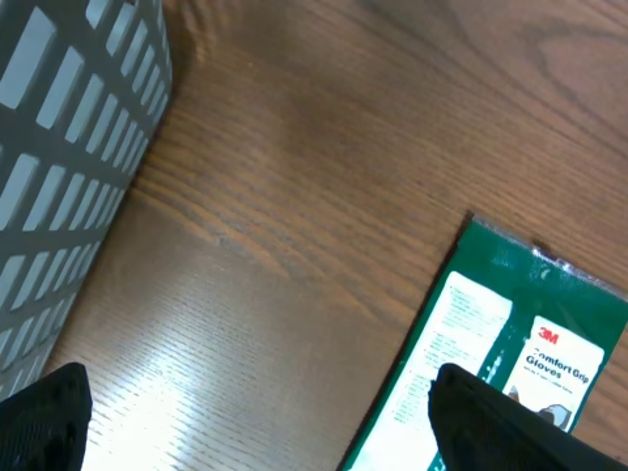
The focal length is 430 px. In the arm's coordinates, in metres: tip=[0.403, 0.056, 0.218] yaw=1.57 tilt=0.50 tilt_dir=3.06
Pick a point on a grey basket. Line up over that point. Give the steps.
Grey basket: at (4, 92)
Where the gripper would land: (246, 293)
Gap right in the image ~ -0.066 m
Gap up in the image ~ 0.070 m
Image right, in the arm's axes = (cos(yaw), sin(yaw)) = (cos(1.57), sin(1.57)) = (0.001, 1.000)
Image up, in the arm's axes = (-sin(yaw), cos(yaw)) = (-1.000, 0.001)
Move = gap right * image right + gap up * image up = -0.066 * (0.001, 1.000) + 0.070 * (-1.000, 0.001) = (-0.070, -0.066) m
Target = tip + move = (0.403, 0.056) + (-0.070, -0.066) = (0.333, -0.010) m
Distance to move = sqrt((-0.070)**2 + (-0.066)**2) = 0.096 m
Lined up before moving (within 0.02 m)? 0.096 >= 0.02, so no
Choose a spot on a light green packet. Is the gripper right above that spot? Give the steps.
Light green packet: at (522, 319)
Where the gripper would land: (246, 293)
Gap right in the image ~ 0.205 m
Gap up in the image ~ -0.018 m
Image right, in the arm's axes = (cos(yaw), sin(yaw)) = (cos(1.57), sin(1.57)) = (0.001, 1.000)
Image up, in the arm's axes = (-sin(yaw), cos(yaw)) = (-1.000, 0.001)
Move = gap right * image right + gap up * image up = 0.205 * (0.001, 1.000) + (-0.018) * (-1.000, 0.001) = (0.018, 0.205) m
Target = tip + move = (0.403, 0.056) + (0.018, 0.205) = (0.421, 0.261) m
Distance to move = sqrt(0.018**2 + 0.205**2) = 0.206 m
Lined up (within 0.02 m)? 0.206 >= 0.02, so no
